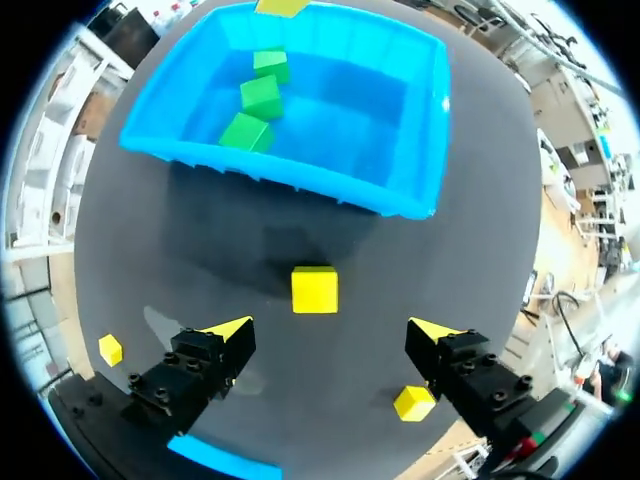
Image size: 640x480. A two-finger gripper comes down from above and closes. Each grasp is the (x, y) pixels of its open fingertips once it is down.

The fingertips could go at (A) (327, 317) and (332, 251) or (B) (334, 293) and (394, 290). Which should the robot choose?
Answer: A

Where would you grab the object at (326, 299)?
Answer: [[282, 284], [345, 284]]

